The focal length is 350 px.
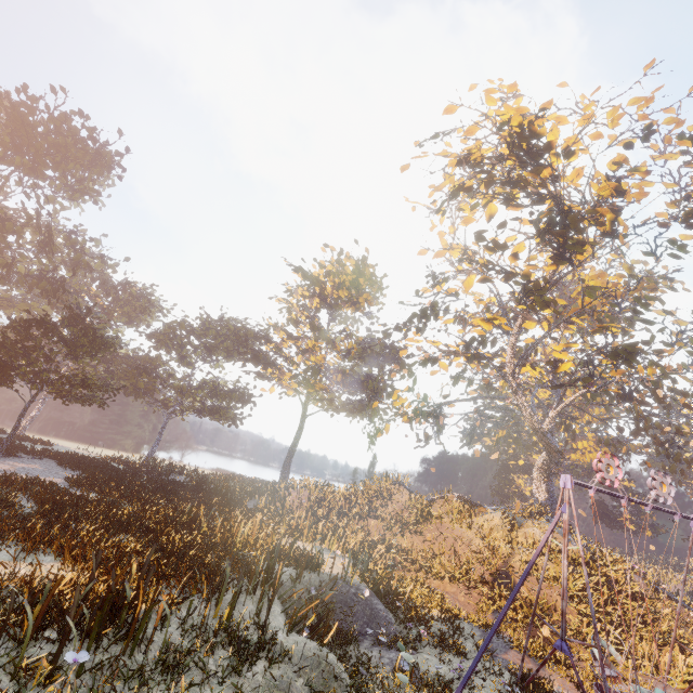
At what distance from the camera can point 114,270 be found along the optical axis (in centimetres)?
3494

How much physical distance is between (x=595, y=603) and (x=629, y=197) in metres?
20.1

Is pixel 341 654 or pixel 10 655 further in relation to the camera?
pixel 341 654

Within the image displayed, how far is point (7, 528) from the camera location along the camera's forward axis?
846cm

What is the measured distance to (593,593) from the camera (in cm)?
1695

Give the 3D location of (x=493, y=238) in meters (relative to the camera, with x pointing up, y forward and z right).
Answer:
(6.41, 20.62, 8.73)

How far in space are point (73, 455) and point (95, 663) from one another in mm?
23275

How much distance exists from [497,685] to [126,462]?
28.3 meters

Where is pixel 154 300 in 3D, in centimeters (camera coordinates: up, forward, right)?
(562, 4231, -2347)

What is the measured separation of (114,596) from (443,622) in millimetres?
12219

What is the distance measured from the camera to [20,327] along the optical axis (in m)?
19.2

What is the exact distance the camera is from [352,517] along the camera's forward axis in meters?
22.6

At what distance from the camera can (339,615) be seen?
11305 mm

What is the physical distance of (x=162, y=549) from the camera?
10.0m

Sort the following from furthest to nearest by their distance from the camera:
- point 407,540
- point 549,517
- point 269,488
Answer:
point 549,517 → point 269,488 → point 407,540

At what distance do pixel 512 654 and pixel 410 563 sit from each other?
25.9 ft

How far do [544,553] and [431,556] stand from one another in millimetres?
6137

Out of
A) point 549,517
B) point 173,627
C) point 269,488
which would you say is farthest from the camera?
point 549,517

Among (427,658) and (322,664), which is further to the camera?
(427,658)

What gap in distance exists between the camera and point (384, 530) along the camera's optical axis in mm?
22234

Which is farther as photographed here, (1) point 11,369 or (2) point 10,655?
(1) point 11,369

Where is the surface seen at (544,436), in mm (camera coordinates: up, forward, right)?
(-6470, 24797, 14142)

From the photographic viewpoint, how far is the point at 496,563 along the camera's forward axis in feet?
61.5
